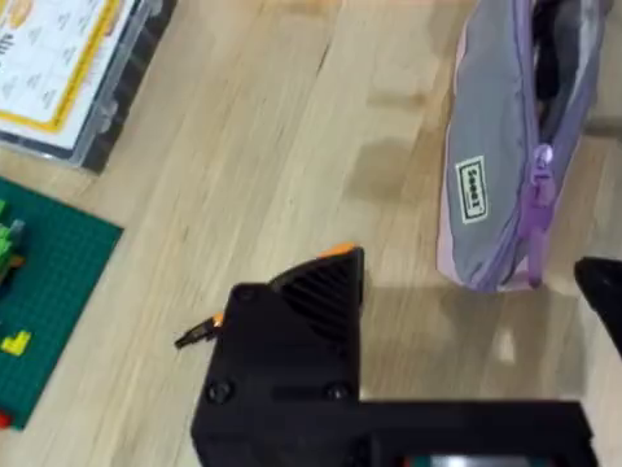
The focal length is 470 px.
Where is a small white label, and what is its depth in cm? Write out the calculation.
Position in the image: (469, 169)
Edges: (469, 158), (475, 221)
Apparent size = √((475 - 469)² + (221 - 158)²) = 63 px
Actual size ≈ 3.9 cm
Distance from the camera = focal length × actual size / apparent size = 470 × 3.9 / 63 = 29.1 cm
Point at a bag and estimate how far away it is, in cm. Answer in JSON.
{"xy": [530, 47], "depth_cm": 26.4}
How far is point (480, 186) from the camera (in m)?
0.281
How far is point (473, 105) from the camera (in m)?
0.295
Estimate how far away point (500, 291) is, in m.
0.332
